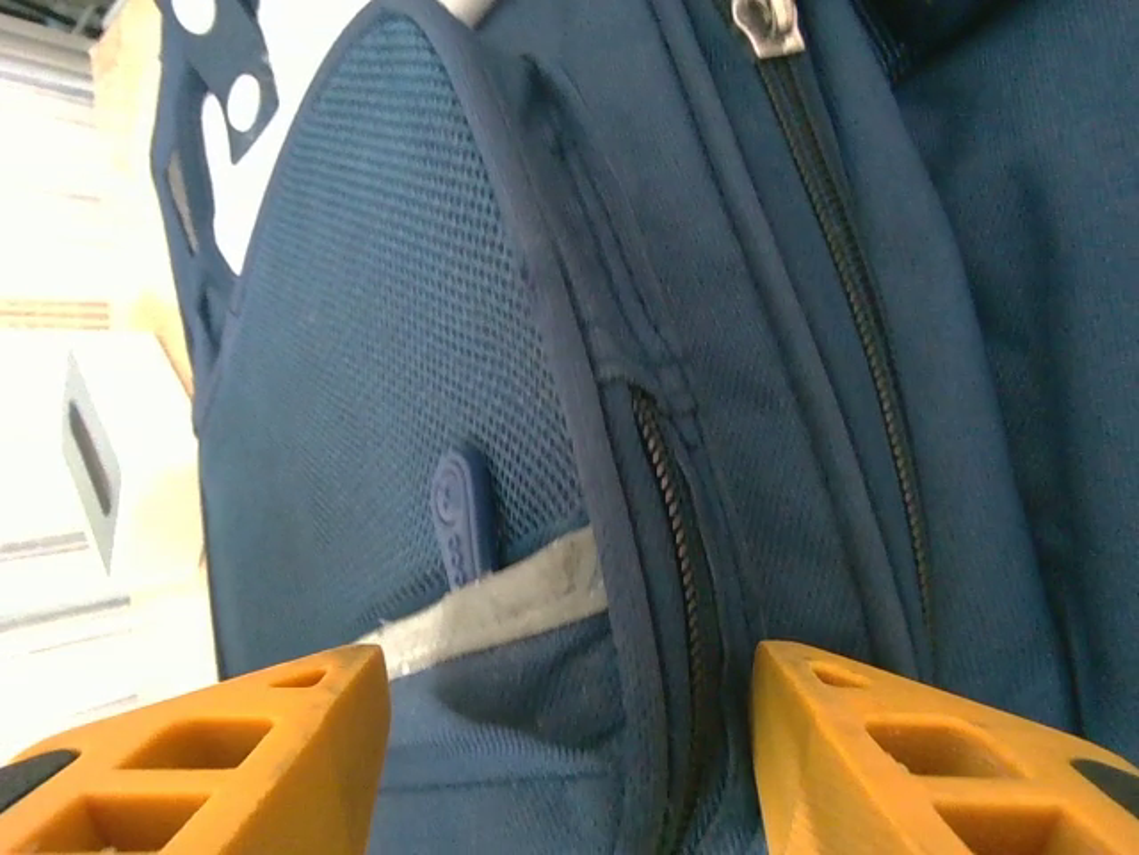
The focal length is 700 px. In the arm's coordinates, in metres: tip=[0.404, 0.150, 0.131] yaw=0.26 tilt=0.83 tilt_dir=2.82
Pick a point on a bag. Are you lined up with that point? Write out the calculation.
Bag: at (702, 328)
Going straight down, the gripper lands at: (570, 676)
Gap right in the image ≈ 0.008 m
Gap up in the image ≈ 0.046 m
Image right, in the arm's axes = (cos(yaw), sin(yaw)) = (cos(0.26), sin(0.26)) = (0.966, 0.257)
Image up, in the arm's axes = (-sin(yaw), cos(yaw)) = (-0.257, 0.966)
Move = gap right × image right + gap up × image up = 0.008 × (0.966, 0.257) + 0.046 × (-0.257, 0.966) = (-0.004, 0.046) m
Goal = tip + move = (0.404, 0.150) + (-0.004, 0.046) = (0.400, 0.196) m
Distance to move = √((-0.004)² + 0.046²) = 0.046 m
Lined up (within 0.02 m)? 0.046 ≥ 0.02, so no
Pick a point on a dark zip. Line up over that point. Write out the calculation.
Dark zip: at (673, 490)
Going straight down, the gripper lands at: (570, 676)
Gap right in the image ≈ 0.013 m
Gap up in the image ≈ 0.026 m
Image right, in the arm's axes = (cos(yaw), sin(yaw)) = (cos(0.26), sin(0.26)) = (0.966, 0.257)
Image up, in the arm's axes = (-sin(yaw), cos(yaw)) = (-0.257, 0.966)
Move = gap right × image right + gap up × image up = 0.013 × (0.966, 0.257) + 0.026 × (-0.257, 0.966) = (0.006, 0.028) m
Goal = tip + move = (0.404, 0.150) + (0.006, 0.028) = (0.410, 0.178) m
Distance to move = √(0.006² + 0.028²) = 0.029 m
Lined up already (within 0.02 m)? 0.029 ≥ 0.02, so no
